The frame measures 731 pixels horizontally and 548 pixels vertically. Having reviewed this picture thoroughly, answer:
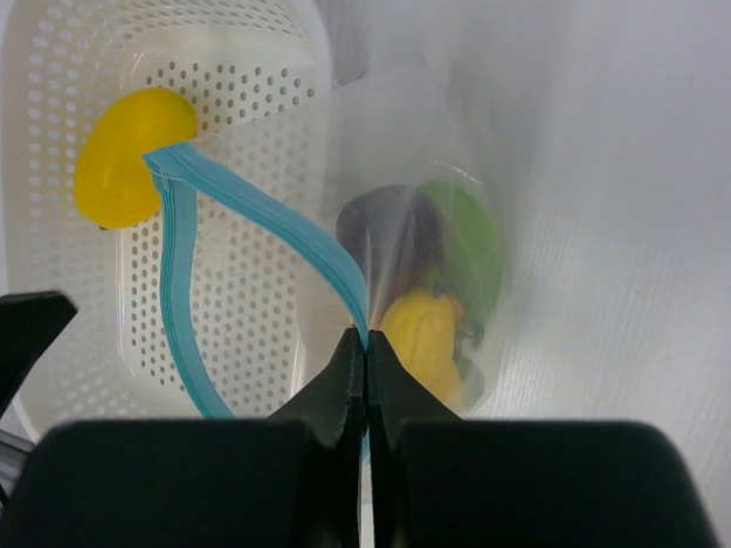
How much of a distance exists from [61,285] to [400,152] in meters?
0.281

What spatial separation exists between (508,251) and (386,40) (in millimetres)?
161

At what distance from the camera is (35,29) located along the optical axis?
0.300 m

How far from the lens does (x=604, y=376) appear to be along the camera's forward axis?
0.963 ft

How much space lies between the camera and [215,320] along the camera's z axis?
0.374 m

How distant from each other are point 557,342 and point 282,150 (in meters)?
0.231

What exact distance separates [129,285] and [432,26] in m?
0.317

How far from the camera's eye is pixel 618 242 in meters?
0.279

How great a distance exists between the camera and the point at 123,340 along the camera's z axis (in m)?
0.408

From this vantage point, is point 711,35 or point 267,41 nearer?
point 711,35

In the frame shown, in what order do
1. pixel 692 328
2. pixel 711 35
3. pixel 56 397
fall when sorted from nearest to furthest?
pixel 711 35
pixel 692 328
pixel 56 397

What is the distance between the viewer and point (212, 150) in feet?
1.134

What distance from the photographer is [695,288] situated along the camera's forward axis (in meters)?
0.270

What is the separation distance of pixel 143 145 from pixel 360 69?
15.6 cm

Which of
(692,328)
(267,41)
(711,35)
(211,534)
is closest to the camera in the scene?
(211,534)

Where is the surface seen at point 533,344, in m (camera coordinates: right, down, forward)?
(0.113, 0.047, 0.304)

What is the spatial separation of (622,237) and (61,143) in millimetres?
393

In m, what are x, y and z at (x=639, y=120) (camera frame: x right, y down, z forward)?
(0.161, -0.090, 0.266)

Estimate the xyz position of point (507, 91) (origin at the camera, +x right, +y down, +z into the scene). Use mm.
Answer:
(88, -114, 285)

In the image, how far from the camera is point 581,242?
285 millimetres

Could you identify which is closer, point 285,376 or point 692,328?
point 692,328

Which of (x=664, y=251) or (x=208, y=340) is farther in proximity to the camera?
(x=208, y=340)

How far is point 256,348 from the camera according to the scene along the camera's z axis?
367 mm
